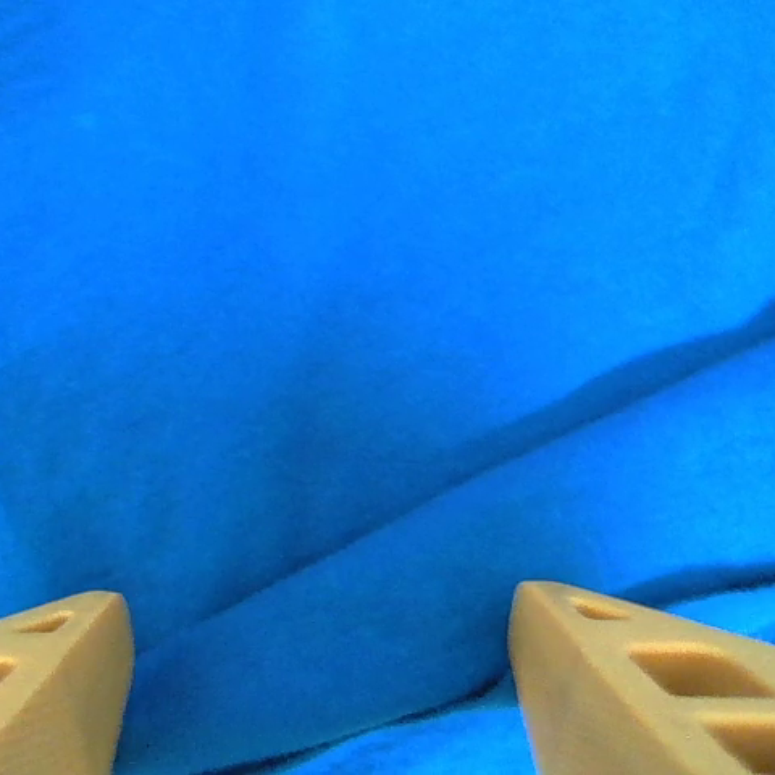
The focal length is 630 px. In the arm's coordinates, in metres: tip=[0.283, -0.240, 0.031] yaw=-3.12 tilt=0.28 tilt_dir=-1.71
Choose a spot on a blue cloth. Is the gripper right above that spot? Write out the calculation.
Blue cloth: at (304, 326)
Going straight down, the gripper lands at: (314, 603)
Error right in the image ≈ -0.002 m
Error up in the image ≈ 0.042 m
Image right, in the arm's axes = (cos(yaw), sin(yaw)) = (cos(-3.12), sin(-3.12)) = (-1.000, -0.022)
Image up, in the arm's axes = (-sin(yaw), cos(yaw)) = (0.022, -1.000)
Move = error right × image right + error up × image up = -0.002 × (-1.000, -0.022) + 0.042 × (0.022, -1.000) = (0.003, -0.042) m
Goal = tip + move = (0.283, -0.240) + (0.003, -0.042) = (0.286, -0.282) m
Distance to move = √(0.003² + (-0.042)²) = 0.042 m
Lined up (within 0.02 m)? 0.042 ≥ 0.02, so no
